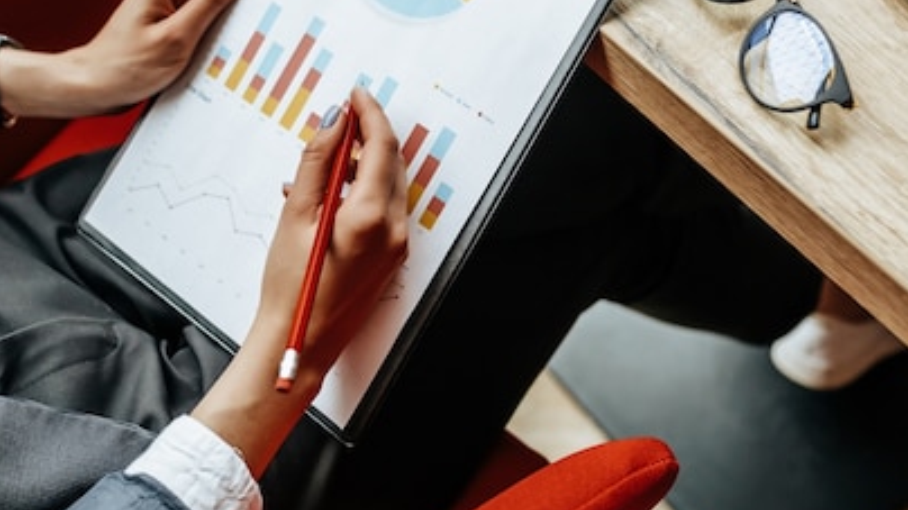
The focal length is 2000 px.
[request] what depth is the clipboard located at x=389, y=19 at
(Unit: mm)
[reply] 1122
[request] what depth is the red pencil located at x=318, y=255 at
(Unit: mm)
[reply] 1056
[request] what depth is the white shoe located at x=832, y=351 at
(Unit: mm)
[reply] 1570
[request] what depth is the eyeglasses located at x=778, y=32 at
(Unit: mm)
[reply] 1051
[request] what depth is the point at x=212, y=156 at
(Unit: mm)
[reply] 1160
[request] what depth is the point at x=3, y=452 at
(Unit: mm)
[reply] 1041
